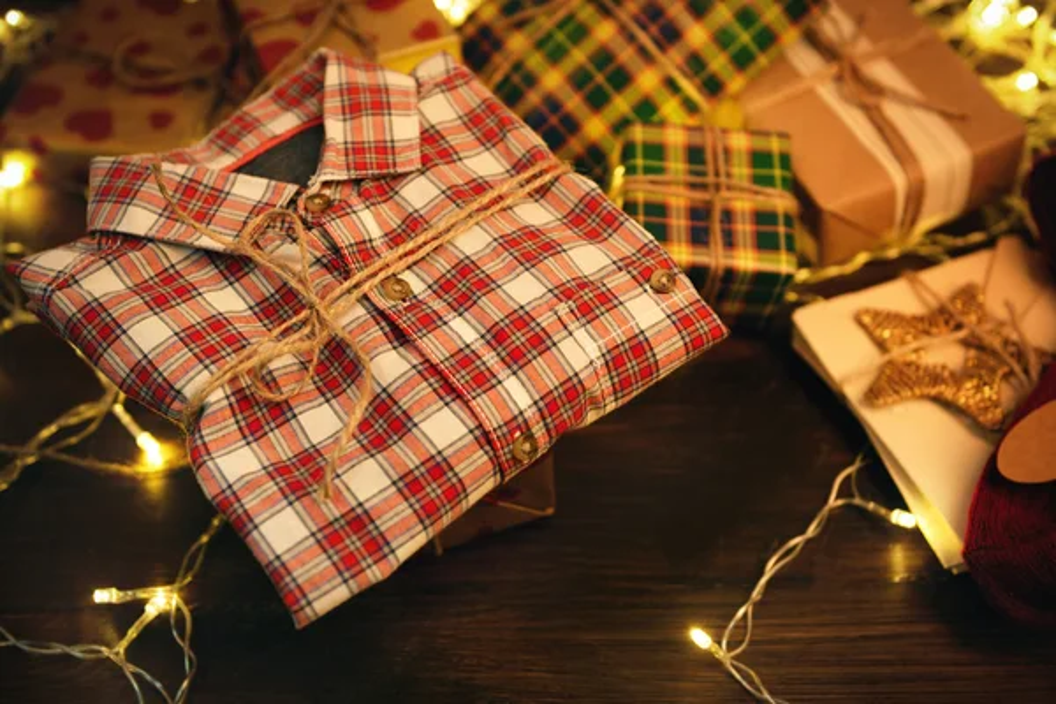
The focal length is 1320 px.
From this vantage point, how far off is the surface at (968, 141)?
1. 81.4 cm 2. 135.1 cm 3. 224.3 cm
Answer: 1.
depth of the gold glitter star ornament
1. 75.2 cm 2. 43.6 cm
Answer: 1.
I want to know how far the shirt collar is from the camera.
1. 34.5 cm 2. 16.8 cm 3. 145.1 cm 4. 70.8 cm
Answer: 4.
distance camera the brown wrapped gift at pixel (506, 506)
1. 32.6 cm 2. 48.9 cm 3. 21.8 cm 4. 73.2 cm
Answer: 4.
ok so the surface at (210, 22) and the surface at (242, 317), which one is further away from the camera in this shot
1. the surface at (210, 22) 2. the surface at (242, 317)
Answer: 1.
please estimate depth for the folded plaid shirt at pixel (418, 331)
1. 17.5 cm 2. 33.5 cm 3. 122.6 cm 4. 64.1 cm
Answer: 4.
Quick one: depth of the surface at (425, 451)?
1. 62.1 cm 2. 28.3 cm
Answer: 1.
